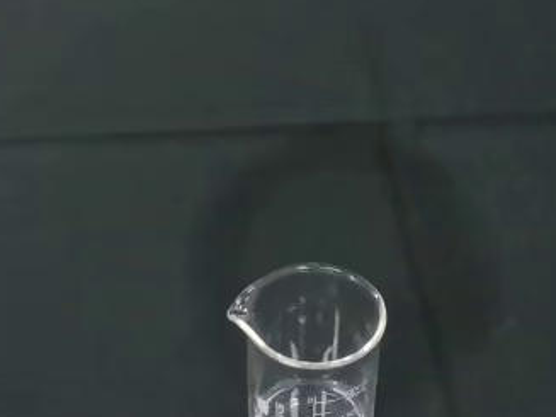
**Question:** Q: distance between point 201,291 and point 327,392? Measure in millimeters.
**Answer:** 166

**Question:** Point 206,210 is how far from the camera? Measure in millimeters.
**Answer:** 688

**Question:** How much distance separates the camera from point 194,43? Measure in millimeters.
**Answer:** 838

**Question:** Which object has the greater depth, point 201,291 or point 327,392?
**Answer:** point 201,291

**Question:** What distance separates point 502,137 from the camera? Measure in millimeters.
**Answer:** 749

